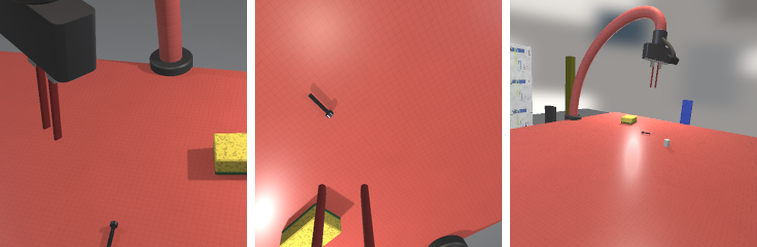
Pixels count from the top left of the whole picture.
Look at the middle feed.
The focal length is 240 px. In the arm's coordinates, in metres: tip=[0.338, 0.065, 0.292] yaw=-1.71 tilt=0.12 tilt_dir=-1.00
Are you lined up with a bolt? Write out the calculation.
Bolt: pixel (324, 109)
Spot straight below the gripper: (329, 74)
Gap right in the image ≈ -0.007 m
Gap up in the image ≈ -0.048 m
Image right, in the arm's axes = (cos(yaw), sin(yaw)) = (cos(-1.71), sin(-1.71)) = (-0.139, -0.990)
Image up, in the arm's axes = (-sin(yaw), cos(yaw)) = (0.990, -0.139)
Move = gap right · image right + gap up · image up = -0.007 · (-0.139, -0.990) + (-0.048) · (0.990, -0.139) = (-0.047, 0.014) m
Goal = tip + move = (0.338, 0.065) + (-0.047, 0.014) = (0.291, 0.079) m
Length of the move = √((-0.047)² + 0.014²) = 0.049 m
Lined up (within 0.02 m)? 0.049 ≥ 0.02, so no
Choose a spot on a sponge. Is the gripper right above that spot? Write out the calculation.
Sponge: pixel (304, 228)
Spot straight below the gripper: (329, 74)
Gap right in the image ≈ -0.050 m
Gap up in the image ≈ -0.261 m
Image right, in the arm's axes = (cos(yaw), sin(yaw)) = (cos(-1.71), sin(-1.71)) = (-0.139, -0.990)
Image up, in the arm's axes = (-sin(yaw), cos(yaw)) = (0.990, -0.139)
Move = gap right · image right + gap up · image up = -0.050 · (-0.139, -0.990) + (-0.261) · (0.990, -0.139) = (-0.251, 0.086) m
Goal = tip + move = (0.338, 0.065) + (-0.251, 0.086) = (0.087, 0.151) m
Length of the move = √((-0.251)² + 0.086²) = 0.265 m
Lined up (within 0.02 m)? 0.265 ≥ 0.02, so no
